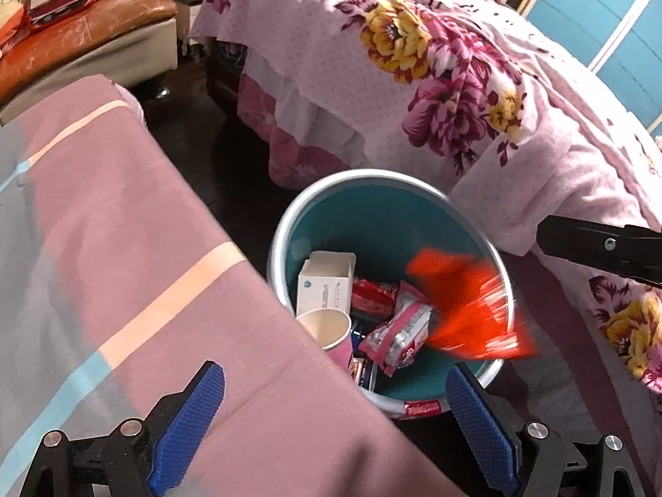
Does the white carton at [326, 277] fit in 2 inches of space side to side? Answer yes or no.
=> no
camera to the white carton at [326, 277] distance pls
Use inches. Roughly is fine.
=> 14 inches
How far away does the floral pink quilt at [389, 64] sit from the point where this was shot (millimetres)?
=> 296 millimetres
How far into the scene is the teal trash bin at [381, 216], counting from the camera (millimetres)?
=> 341 millimetres
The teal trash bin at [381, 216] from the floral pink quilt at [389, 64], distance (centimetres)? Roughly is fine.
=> 19 centimetres
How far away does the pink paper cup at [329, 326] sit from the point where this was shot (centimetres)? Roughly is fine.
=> 35 centimetres
